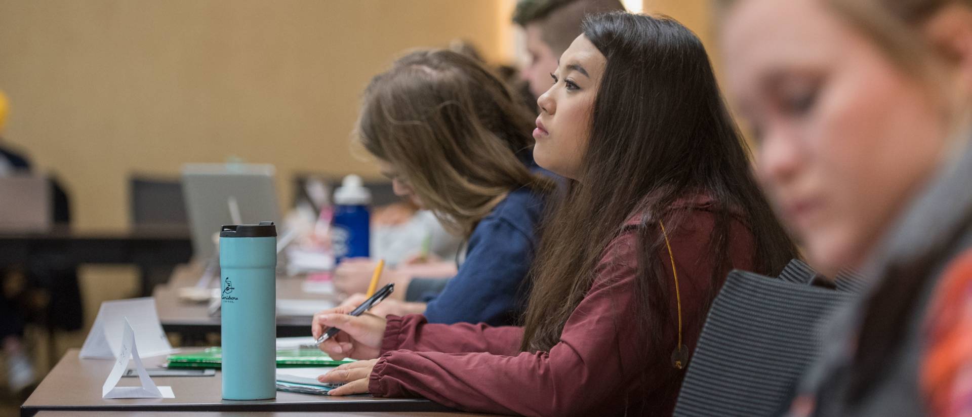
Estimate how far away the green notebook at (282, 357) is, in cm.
356.1
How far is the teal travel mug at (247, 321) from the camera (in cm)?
330.1
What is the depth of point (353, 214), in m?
5.205
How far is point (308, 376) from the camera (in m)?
3.471
